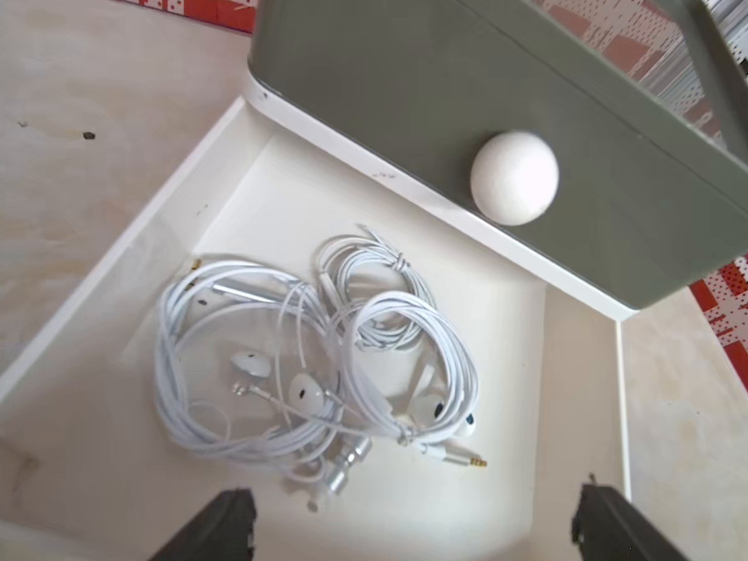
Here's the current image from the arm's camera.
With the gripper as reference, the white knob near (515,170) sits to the right.
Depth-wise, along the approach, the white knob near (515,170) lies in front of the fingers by 2.7in.
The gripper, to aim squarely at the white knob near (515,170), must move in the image up.
